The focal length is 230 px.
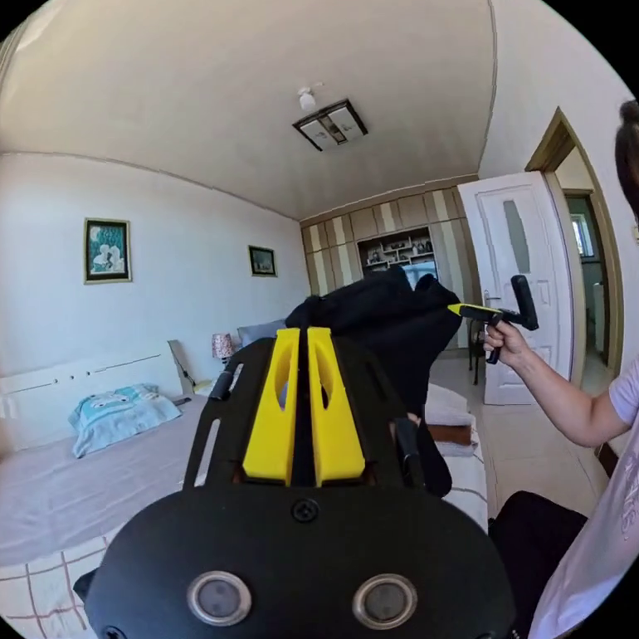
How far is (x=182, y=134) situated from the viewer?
1510mm

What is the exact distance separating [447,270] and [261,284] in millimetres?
2737

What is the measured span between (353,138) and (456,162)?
1667mm

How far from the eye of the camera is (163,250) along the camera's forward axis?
1.921 metres

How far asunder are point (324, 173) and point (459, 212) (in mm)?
2066

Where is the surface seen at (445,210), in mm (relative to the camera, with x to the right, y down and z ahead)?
(1942, -1662, 3088)

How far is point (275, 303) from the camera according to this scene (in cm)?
328.4

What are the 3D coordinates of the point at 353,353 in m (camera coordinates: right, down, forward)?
(0.016, 0.015, 0.103)

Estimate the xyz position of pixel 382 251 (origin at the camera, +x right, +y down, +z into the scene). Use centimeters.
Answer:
(108.3, -117.0, 385.2)

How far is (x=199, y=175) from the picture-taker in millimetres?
2224

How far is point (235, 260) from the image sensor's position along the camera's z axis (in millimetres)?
2733

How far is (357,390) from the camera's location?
8.5cm

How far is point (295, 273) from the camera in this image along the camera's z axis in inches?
150.61

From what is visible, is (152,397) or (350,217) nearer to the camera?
(152,397)

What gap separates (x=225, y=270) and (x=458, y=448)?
2708 millimetres

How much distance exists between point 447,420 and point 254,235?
3.177 meters

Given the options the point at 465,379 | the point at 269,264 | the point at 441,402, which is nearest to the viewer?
the point at 441,402

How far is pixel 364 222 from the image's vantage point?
369.5 centimetres

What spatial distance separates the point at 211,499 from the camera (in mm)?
43

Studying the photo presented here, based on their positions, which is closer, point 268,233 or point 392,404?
point 392,404

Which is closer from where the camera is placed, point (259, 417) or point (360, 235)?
point (259, 417)

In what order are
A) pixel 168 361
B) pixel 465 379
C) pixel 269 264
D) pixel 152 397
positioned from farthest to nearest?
pixel 269 264
pixel 465 379
pixel 168 361
pixel 152 397

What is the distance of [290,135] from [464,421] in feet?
8.556
